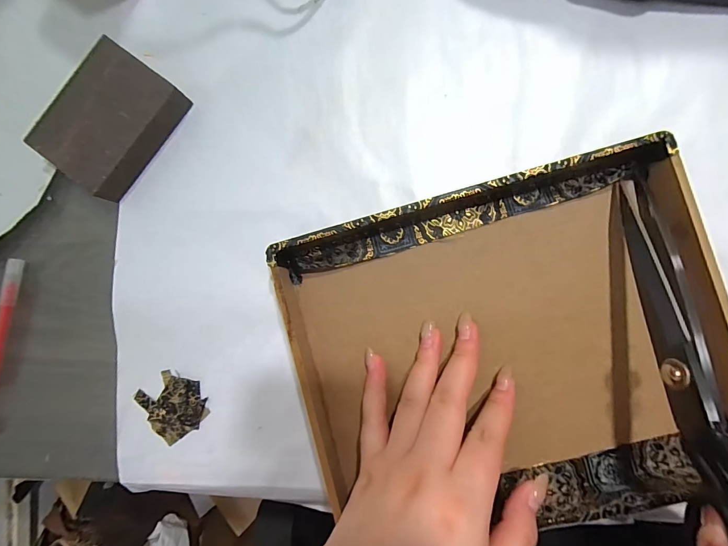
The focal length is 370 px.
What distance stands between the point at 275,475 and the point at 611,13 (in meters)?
0.404

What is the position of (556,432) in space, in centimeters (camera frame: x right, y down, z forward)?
(12.6, 10.5, 24.5)

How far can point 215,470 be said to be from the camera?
26.6cm

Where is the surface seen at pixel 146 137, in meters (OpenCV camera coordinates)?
(-0.156, -0.097, 0.260)

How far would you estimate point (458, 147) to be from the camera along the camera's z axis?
265 millimetres

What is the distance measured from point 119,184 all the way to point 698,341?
374mm

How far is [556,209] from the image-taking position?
0.249 metres

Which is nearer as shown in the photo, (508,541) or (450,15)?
(508,541)

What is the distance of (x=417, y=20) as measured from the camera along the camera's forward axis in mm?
269

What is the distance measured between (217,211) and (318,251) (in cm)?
8.7

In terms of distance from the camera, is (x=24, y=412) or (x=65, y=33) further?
(x=24, y=412)

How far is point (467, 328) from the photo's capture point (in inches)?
9.57

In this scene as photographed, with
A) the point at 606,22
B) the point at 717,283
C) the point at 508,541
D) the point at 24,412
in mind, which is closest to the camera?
the point at 508,541

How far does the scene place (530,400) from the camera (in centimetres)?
24.7

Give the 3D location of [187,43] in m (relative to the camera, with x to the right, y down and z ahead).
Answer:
(-0.135, -0.174, 0.276)

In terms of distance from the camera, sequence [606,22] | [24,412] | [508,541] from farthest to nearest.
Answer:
[24,412]
[606,22]
[508,541]

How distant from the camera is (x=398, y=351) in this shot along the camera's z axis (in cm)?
26.0

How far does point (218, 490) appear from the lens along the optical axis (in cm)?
26.8

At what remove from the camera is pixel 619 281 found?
0.244 meters

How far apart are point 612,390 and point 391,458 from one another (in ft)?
0.494

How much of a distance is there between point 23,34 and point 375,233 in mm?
339

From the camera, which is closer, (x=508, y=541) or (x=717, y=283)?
(x=508, y=541)

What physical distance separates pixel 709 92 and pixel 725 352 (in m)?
0.172
